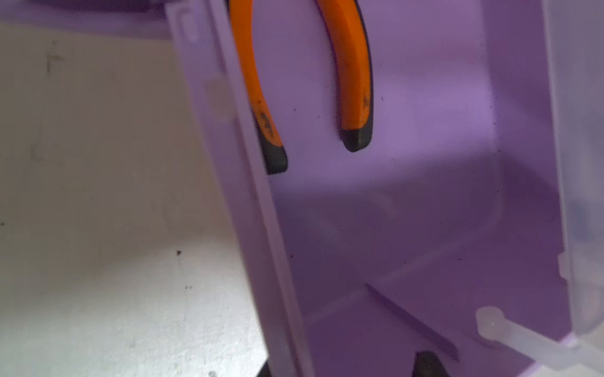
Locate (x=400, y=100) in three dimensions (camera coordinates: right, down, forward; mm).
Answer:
(43, -35, 145)

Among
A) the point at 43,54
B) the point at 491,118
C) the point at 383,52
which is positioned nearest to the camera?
the point at 43,54

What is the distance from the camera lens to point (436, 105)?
151mm

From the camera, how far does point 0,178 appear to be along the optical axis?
0.383ft

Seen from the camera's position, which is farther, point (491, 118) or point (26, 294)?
point (491, 118)

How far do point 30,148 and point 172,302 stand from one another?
0.06 meters

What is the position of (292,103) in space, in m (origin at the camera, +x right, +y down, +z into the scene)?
(-0.002, -0.030, 0.133)

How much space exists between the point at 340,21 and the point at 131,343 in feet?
0.41

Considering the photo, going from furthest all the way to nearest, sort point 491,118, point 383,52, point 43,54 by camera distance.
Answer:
point 491,118 > point 383,52 > point 43,54

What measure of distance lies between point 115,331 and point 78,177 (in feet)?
0.16

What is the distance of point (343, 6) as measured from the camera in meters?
0.12

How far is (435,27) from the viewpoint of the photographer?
0.14 metres

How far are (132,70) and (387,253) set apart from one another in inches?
4.55

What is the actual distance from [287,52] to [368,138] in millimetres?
43

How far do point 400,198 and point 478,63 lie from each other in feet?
0.23

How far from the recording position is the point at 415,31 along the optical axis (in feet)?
0.47

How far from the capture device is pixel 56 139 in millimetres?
119

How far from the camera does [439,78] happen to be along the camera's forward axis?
0.15 meters

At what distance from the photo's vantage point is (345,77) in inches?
5.12

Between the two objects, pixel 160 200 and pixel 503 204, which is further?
pixel 503 204

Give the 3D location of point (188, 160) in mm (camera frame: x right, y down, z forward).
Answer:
(-38, -10, 132)

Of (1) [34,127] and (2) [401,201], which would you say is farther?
(2) [401,201]
